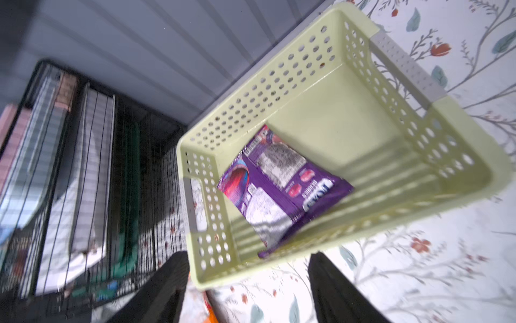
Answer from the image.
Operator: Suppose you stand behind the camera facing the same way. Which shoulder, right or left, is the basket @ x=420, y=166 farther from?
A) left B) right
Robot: A
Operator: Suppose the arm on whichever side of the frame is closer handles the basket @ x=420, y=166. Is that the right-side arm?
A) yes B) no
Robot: A
